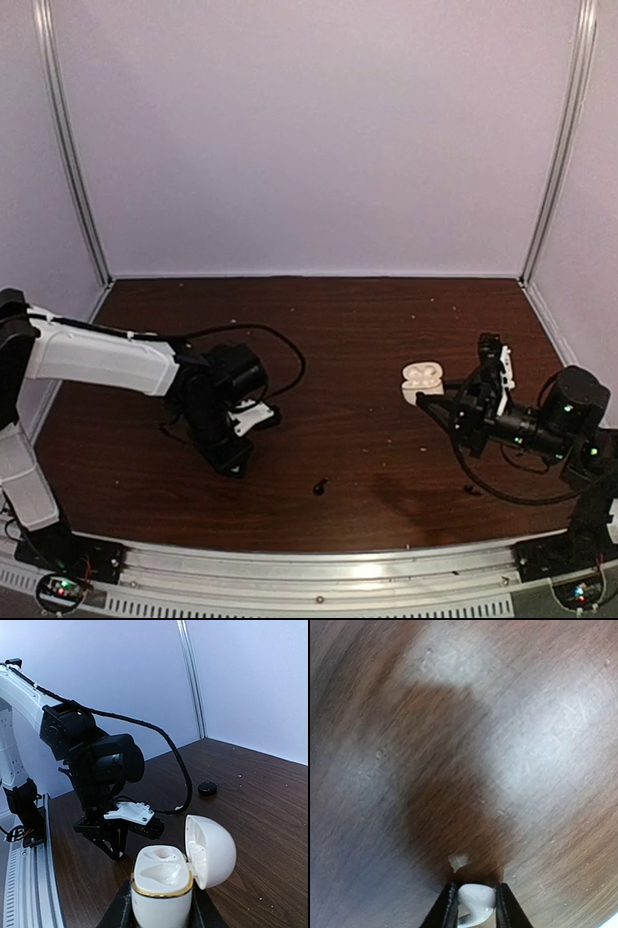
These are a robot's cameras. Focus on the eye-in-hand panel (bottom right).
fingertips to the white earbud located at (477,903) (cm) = 0.7
